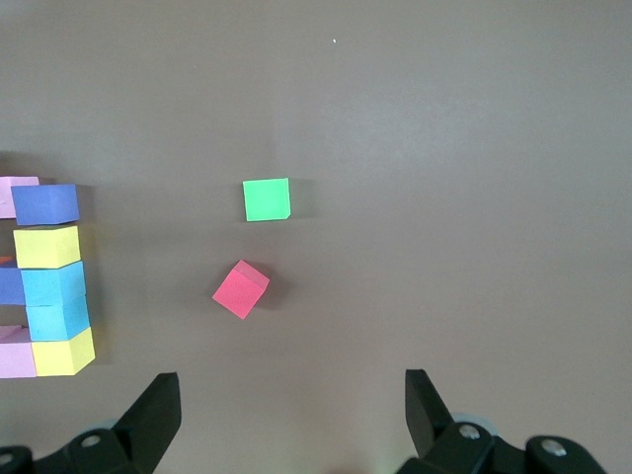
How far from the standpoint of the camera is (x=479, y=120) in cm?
59.6

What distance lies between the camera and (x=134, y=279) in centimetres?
65.5

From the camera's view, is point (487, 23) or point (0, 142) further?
point (0, 142)

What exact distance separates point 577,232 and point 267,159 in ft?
1.707

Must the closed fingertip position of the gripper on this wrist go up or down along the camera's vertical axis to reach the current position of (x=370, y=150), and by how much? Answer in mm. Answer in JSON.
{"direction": "up", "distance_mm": 200}

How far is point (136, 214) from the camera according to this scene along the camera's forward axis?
63.5cm

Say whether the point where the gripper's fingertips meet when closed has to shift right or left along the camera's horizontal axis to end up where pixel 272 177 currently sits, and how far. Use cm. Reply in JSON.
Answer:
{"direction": "left", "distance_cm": 6.4}

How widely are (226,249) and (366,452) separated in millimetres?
453

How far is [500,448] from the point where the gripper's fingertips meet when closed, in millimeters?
85

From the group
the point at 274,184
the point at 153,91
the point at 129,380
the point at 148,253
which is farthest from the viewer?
the point at 129,380

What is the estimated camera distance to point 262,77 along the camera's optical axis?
593 millimetres

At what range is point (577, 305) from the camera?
0.642 meters

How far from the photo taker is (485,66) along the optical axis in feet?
1.909

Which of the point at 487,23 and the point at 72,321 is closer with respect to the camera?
the point at 487,23

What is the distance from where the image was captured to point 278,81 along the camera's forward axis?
0.593m

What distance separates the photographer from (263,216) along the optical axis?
1.877 ft

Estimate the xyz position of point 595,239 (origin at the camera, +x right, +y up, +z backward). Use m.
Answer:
(0.456, -0.001, -0.622)

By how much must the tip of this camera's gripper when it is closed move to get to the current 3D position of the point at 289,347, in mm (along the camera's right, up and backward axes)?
(-39, -130, -505)

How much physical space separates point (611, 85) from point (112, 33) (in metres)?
0.775

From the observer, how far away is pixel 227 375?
2.234 ft

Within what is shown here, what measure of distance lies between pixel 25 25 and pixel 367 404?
837 mm

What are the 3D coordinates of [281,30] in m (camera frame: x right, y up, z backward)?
(-0.056, 0.319, -0.580)

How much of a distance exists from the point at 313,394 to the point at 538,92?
623 millimetres

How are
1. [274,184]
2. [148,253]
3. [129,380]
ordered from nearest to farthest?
[274,184] → [148,253] → [129,380]

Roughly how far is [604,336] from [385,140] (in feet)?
1.656

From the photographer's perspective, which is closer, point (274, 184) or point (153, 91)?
point (274, 184)

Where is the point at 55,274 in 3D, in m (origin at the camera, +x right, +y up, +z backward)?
(-0.406, -0.055, -0.585)
